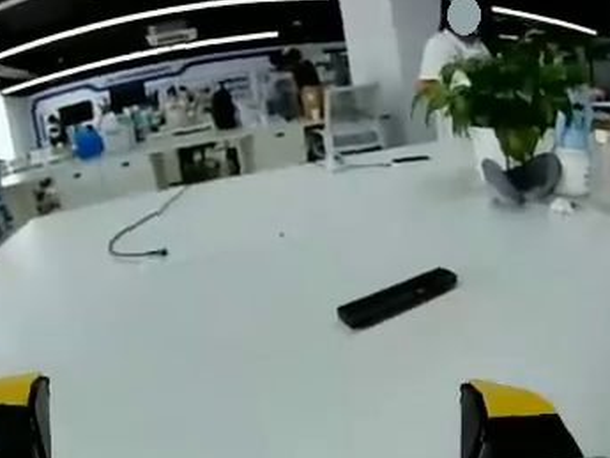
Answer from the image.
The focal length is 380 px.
Judging by eye, the point at x=478, y=87 is 2.2 feet from the camera.
Judging by eye, the white table at x=205, y=396 is 1.0 feet from the camera.
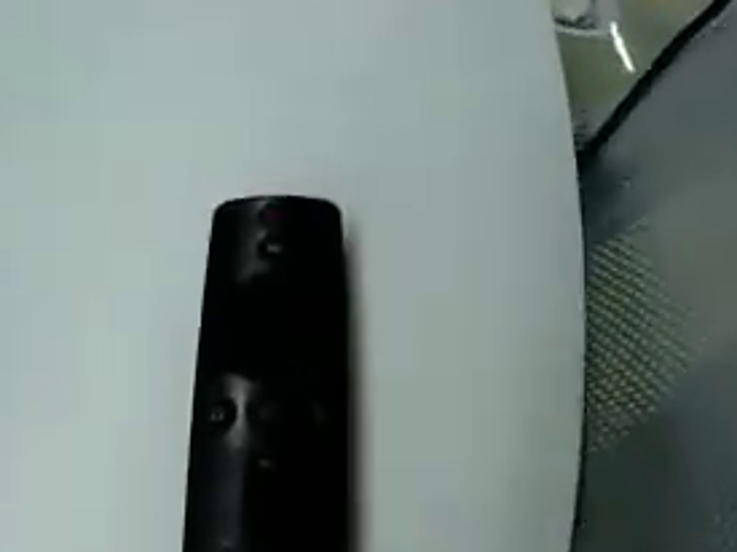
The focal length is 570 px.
Judging by eye, the point at x=676, y=333 is 0.5 feet from the camera.
Judging by eye, the point at x=12, y=531 is 0.4 feet from the camera.
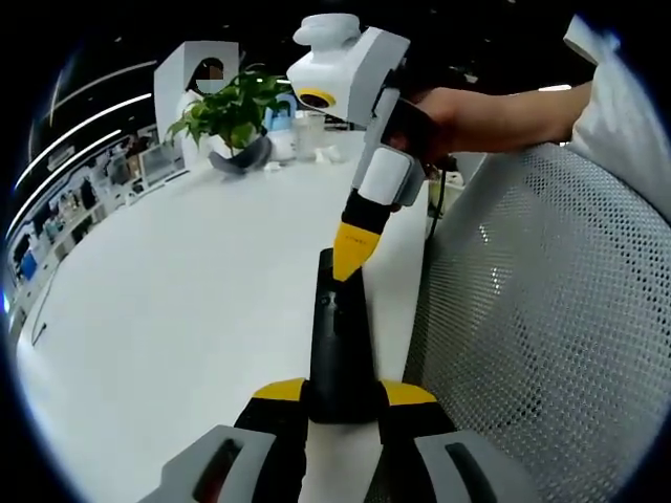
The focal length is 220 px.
Judging by eye, the black remote control at x=338, y=341 is 0.4 feet from the camera.
Judging by eye, the white table at x=157, y=304 is 0.5 feet from the camera.
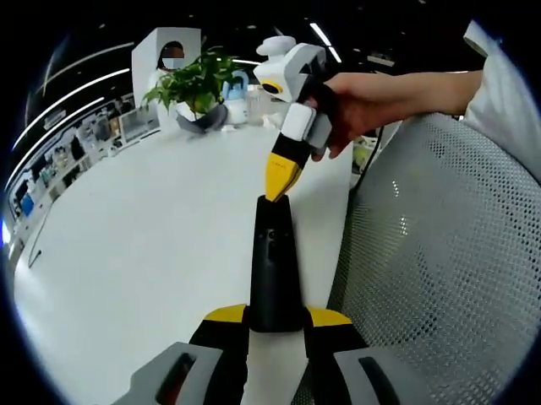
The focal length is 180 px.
Judging by eye, the white table at x=151, y=237 is 0.6 feet from the camera.
Judging by eye, the slim black remote control at x=275, y=261 is 0.4 feet from the camera.
